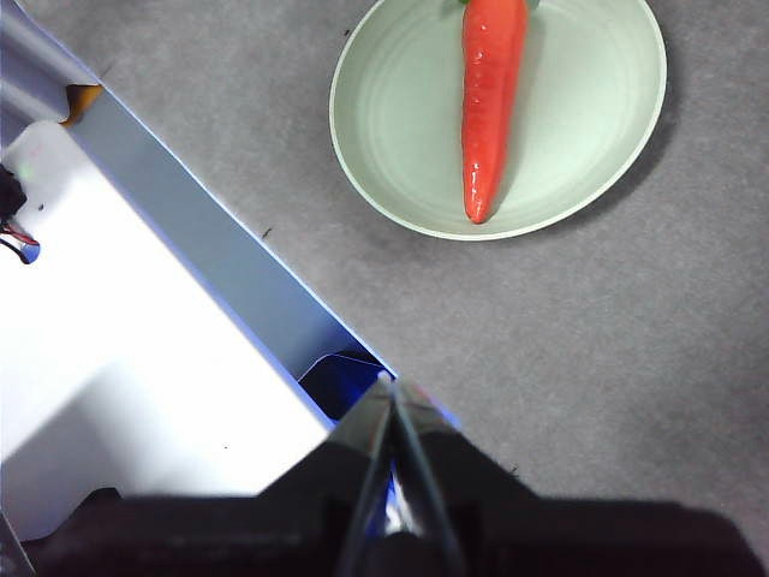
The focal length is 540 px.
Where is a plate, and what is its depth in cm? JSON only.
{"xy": [594, 71], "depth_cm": 32.8}
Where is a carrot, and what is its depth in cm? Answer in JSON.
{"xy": [495, 23], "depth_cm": 31.1}
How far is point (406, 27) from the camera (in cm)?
37.4
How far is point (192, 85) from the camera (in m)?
0.41
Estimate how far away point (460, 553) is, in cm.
6.8
